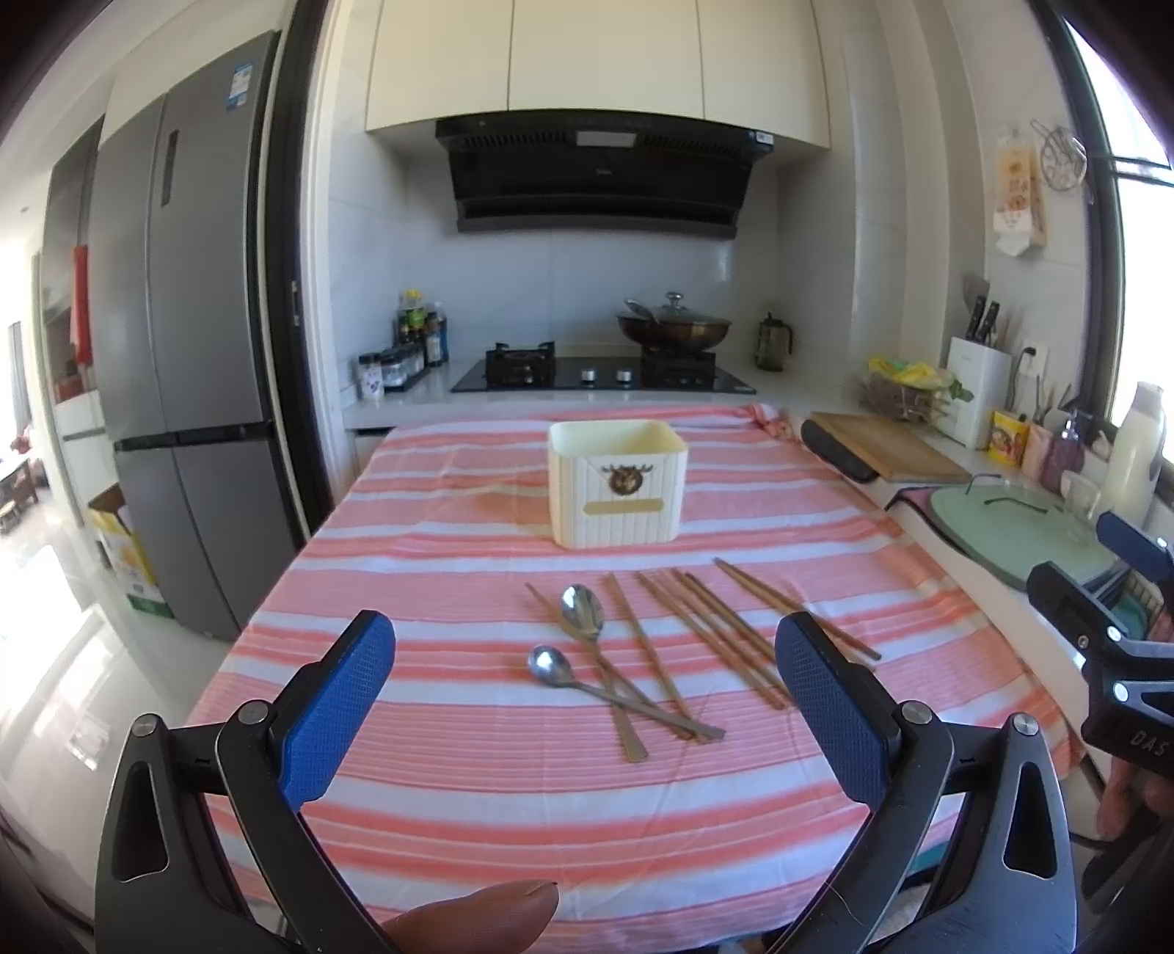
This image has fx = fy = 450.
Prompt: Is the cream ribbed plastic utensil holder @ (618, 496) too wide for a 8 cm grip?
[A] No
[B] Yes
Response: [B]

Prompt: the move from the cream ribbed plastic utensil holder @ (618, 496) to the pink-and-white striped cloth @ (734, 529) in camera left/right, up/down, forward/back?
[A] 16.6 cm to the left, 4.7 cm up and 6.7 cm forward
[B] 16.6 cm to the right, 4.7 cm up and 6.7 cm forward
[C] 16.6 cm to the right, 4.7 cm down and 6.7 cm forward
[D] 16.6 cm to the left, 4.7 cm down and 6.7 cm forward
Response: [C]

